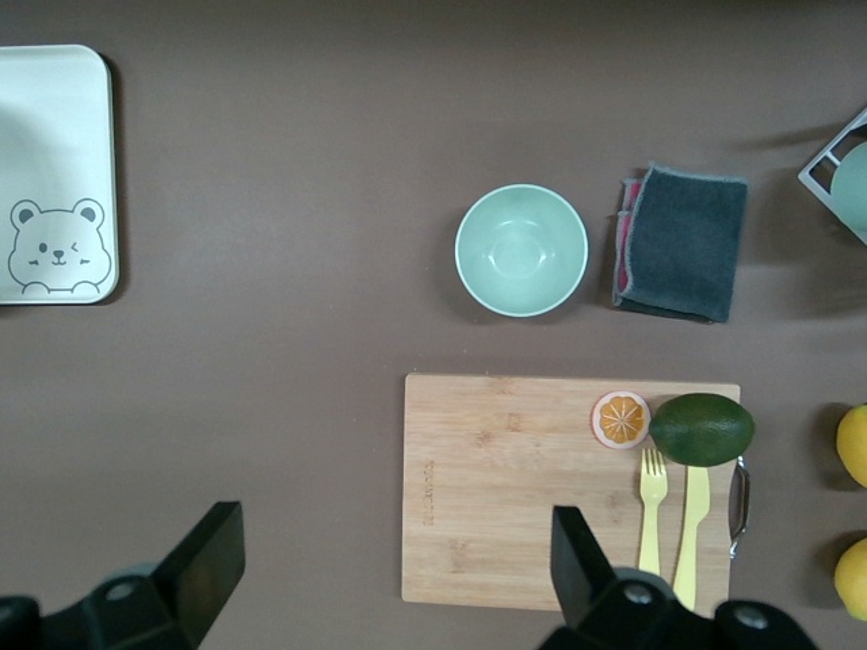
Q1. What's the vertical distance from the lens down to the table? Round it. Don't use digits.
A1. Fifty-four centimetres

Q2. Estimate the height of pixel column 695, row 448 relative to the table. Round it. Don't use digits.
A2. Seven centimetres

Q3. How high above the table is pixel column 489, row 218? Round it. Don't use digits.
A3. Three centimetres

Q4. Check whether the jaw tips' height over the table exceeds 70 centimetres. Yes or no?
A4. No

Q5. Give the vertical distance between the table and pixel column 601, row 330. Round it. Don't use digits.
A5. Zero centimetres

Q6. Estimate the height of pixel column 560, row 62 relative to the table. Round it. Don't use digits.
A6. Zero centimetres

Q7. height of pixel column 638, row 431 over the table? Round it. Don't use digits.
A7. Two centimetres

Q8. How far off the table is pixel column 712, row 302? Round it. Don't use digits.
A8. Two centimetres

